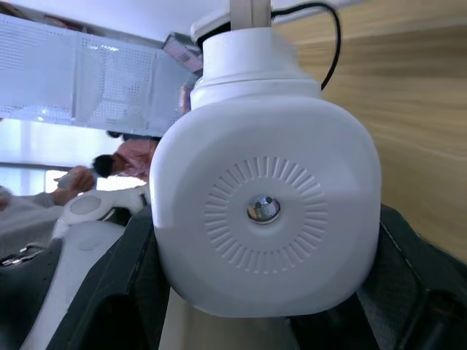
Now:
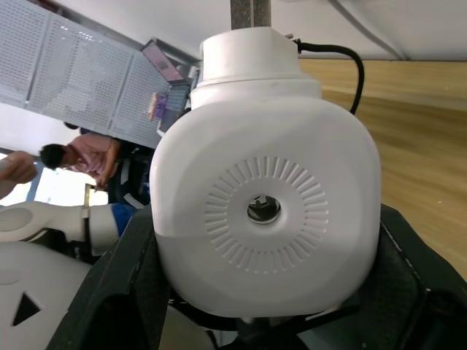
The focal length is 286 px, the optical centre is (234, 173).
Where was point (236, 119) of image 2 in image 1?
moved
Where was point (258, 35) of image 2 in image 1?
moved
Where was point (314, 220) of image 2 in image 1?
moved
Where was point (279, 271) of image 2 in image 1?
moved
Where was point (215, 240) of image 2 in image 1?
moved
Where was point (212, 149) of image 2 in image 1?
moved
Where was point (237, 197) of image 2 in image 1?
moved
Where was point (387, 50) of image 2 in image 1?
out of view
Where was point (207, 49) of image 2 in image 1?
on the gripper
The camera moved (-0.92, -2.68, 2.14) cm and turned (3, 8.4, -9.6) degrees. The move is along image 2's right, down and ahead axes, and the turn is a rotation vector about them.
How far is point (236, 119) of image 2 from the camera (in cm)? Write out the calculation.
Match in image 1: it moved, so can't triangulate
Depth by eye ≈ 6.4 cm
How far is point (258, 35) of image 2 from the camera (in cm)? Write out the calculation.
Match in image 1: it moved, so can't triangulate
Depth by eye ≈ 7.0 cm
